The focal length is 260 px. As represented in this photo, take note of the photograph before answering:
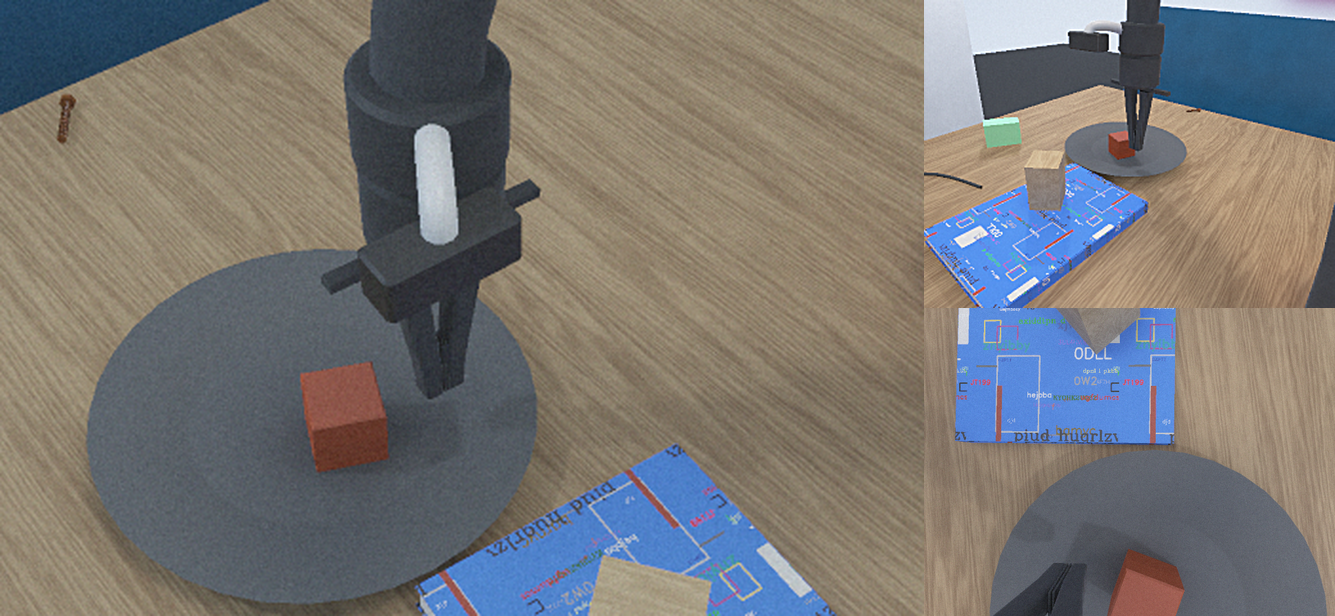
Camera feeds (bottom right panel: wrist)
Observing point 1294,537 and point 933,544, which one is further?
point 933,544

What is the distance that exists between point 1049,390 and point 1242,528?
169 mm

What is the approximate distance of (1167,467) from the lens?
0.606ft

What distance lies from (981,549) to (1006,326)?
17.0 centimetres

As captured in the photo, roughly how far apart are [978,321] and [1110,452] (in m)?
0.136

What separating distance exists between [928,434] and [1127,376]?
16.6cm

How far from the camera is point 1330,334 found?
0.193m

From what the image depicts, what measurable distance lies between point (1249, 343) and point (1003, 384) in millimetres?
184

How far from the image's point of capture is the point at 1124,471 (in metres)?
0.186

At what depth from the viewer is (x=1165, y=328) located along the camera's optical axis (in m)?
0.181

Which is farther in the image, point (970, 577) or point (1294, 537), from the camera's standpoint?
point (970, 577)

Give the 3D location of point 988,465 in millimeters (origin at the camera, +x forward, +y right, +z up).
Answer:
(204, -111, -3)

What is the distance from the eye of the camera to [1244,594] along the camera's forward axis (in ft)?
0.627

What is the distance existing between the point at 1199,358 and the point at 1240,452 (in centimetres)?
7.8

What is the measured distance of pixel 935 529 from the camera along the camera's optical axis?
20.6cm

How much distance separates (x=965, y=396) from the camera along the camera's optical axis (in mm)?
187

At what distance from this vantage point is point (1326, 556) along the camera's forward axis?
0.193 m

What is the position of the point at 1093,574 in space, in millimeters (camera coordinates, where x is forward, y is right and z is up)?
(196, -27, -85)

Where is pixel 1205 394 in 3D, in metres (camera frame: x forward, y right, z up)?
(0.197, 0.058, 0.051)

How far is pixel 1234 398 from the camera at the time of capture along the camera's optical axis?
0.196 metres
